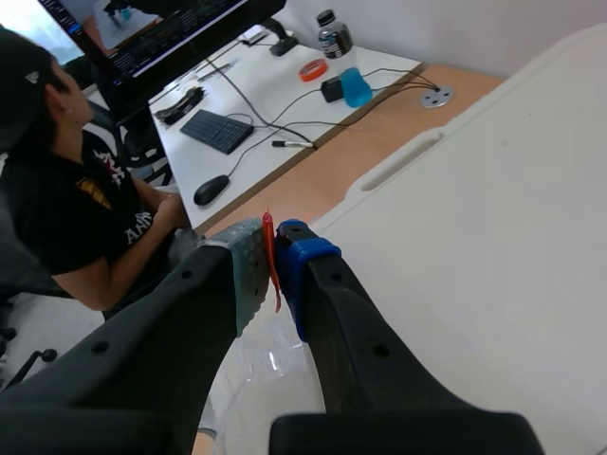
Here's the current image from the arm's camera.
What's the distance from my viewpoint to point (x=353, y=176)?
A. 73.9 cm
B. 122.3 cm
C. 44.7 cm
A

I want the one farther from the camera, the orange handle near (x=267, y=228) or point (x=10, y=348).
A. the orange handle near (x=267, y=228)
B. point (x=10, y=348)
B

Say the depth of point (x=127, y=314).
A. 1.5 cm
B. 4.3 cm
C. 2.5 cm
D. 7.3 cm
D

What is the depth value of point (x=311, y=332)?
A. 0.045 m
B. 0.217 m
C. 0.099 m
C

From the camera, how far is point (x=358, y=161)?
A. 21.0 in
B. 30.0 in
B

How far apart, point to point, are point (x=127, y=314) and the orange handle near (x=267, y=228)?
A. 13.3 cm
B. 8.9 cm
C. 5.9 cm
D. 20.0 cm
C

